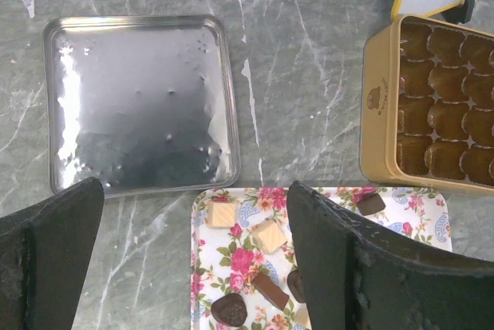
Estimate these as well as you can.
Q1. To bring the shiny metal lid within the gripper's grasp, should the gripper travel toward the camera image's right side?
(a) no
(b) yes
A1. a

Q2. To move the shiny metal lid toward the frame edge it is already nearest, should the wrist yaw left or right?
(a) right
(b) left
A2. a

